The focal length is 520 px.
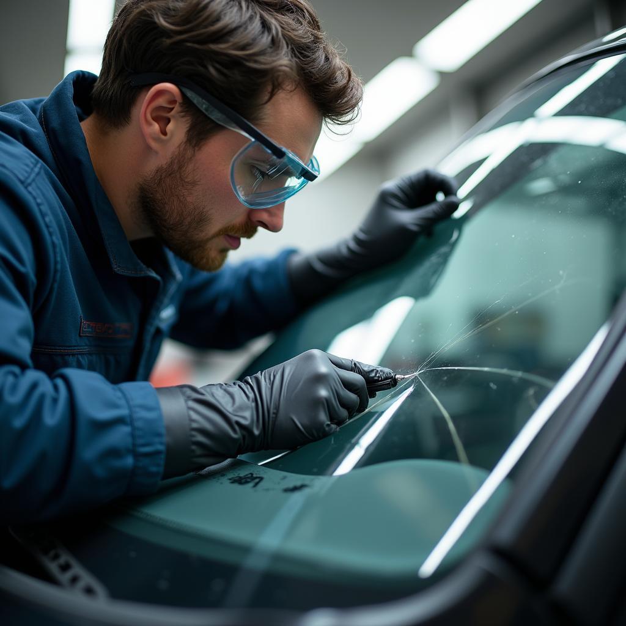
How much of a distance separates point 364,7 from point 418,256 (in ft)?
6.90

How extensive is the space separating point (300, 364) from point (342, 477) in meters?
0.27

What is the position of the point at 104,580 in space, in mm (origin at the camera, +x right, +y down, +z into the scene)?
(-220, 282, 549)

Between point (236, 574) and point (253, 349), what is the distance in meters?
5.60

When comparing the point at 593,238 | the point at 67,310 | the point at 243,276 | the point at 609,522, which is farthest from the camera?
the point at 243,276

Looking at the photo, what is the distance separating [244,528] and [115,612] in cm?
16

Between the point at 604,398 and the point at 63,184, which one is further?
the point at 63,184

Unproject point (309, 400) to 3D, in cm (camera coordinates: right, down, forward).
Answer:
(-1, 14, 82)

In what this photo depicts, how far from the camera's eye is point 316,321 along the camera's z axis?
4.24 feet

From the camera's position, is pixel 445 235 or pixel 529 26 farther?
pixel 529 26

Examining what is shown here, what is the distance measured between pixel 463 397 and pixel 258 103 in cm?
69

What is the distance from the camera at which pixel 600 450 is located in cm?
52

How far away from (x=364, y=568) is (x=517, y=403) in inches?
11.0

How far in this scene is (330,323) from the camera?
3.99 ft

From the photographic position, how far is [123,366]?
4.00ft

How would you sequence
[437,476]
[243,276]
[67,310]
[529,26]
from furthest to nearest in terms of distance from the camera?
[529,26] > [243,276] > [67,310] > [437,476]

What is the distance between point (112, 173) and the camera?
1.15 metres

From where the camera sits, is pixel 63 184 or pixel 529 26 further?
pixel 529 26

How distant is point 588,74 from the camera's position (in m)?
1.16

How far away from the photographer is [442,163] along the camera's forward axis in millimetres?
1479

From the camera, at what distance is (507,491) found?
1.73 feet

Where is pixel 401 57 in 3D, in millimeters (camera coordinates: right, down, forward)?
(570, -1651, 3357)

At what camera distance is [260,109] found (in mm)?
1025
